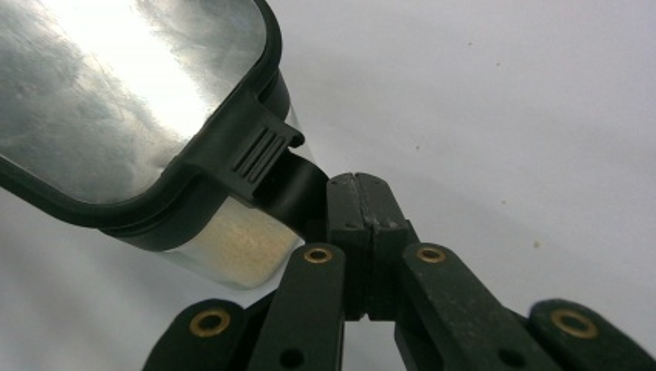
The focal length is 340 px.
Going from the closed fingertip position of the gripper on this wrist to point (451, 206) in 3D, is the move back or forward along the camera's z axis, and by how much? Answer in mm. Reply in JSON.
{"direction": "forward", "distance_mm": 45}

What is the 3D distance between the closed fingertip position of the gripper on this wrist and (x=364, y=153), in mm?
73

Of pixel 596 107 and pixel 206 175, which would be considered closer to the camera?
pixel 206 175

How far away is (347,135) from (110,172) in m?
0.13

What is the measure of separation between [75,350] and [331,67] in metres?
0.21

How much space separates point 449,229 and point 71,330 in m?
0.19

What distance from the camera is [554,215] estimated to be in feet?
0.48

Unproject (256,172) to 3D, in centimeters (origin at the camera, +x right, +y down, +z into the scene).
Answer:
(-1.8, -0.3, 8.5)

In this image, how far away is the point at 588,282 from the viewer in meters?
0.13

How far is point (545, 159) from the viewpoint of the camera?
0.16 meters

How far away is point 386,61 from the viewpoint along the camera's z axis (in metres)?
0.21

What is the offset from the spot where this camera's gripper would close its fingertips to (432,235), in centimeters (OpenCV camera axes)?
(3.9, 1.6, 4.0)

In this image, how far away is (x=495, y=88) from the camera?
183 mm

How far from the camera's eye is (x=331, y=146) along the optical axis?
0.19 meters

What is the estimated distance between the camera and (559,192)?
0.490 feet

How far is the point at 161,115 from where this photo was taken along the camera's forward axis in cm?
8.8

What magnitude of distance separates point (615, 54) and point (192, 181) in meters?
0.22

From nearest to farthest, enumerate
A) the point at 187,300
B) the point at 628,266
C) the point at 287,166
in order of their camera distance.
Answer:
1. the point at 287,166
2. the point at 628,266
3. the point at 187,300

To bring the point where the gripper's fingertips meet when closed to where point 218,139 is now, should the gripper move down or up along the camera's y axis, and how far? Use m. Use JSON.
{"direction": "up", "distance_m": 0.018}

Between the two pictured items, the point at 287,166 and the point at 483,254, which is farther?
the point at 483,254

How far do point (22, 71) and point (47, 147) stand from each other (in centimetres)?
2.0

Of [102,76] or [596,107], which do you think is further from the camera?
[596,107]

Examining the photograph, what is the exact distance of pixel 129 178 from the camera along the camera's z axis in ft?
0.28

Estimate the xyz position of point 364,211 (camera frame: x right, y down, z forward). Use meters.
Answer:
(0.009, 0.006, 0.084)

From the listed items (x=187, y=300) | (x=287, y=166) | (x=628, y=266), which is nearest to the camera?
(x=287, y=166)

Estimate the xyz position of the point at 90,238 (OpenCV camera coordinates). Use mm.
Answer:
(-137, 31, 193)

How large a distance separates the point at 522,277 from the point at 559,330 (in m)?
0.10
